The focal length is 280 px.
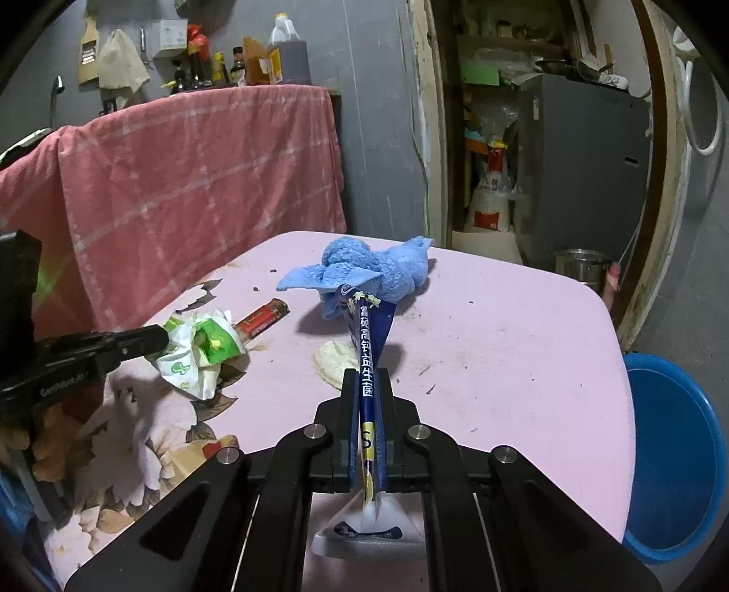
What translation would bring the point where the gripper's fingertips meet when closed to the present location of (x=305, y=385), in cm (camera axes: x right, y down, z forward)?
(-3.9, 1.8, 5.1)

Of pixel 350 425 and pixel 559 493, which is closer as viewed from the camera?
pixel 559 493

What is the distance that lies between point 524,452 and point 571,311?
0.152 metres

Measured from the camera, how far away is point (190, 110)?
0.864 feet

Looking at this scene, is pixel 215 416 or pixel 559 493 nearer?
pixel 559 493

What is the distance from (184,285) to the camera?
1.088ft

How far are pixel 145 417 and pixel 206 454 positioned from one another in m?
0.071

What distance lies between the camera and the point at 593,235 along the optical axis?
80.0 cm

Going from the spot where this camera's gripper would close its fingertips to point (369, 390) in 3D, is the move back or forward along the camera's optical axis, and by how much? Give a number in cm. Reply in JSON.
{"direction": "back", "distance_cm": 2.5}

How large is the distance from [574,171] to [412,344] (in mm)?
1034

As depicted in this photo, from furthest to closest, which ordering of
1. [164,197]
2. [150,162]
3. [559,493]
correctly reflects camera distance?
[164,197], [150,162], [559,493]

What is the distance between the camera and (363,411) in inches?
3.78

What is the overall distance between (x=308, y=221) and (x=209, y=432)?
1.614 ft

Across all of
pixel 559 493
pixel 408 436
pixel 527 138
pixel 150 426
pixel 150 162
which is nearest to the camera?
pixel 559 493

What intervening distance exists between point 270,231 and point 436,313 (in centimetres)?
35.6

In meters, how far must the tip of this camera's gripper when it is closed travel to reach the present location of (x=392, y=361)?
0.065

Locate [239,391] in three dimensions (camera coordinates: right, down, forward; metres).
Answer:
(-0.086, 0.062, 0.178)

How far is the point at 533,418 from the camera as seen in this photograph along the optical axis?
13.6 centimetres

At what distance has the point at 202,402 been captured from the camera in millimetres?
168

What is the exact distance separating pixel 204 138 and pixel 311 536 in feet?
1.475

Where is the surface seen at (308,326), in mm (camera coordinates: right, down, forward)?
(-44, 19, 231)

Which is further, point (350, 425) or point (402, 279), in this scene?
point (402, 279)

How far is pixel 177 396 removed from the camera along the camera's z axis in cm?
17.2

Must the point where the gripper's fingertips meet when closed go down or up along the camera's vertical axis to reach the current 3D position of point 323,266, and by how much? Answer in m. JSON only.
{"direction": "up", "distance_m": 0.067}

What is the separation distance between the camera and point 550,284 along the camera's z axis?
0.240m

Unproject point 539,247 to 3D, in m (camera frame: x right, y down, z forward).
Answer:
(0.718, -0.227, 0.949)

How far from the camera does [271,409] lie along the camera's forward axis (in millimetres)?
165
